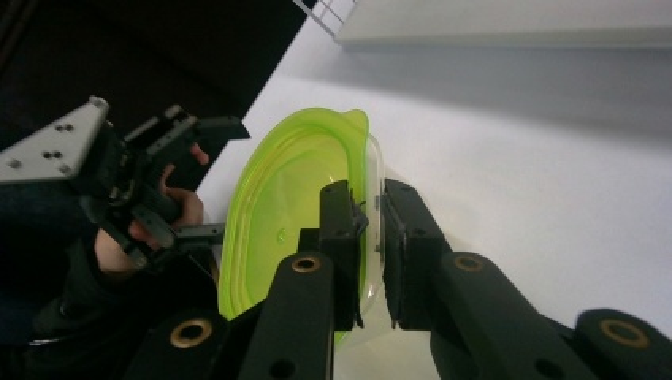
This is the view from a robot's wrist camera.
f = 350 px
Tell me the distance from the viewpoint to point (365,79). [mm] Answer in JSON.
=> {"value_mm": 301}
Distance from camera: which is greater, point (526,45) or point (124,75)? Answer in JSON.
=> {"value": "point (124,75)"}
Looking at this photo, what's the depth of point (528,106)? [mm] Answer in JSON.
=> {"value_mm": 178}
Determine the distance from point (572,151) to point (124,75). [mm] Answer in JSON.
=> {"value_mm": 1177}
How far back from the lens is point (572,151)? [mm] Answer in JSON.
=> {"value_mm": 154}
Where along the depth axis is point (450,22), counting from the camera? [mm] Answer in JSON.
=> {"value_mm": 226}
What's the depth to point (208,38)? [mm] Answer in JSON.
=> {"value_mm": 1109}
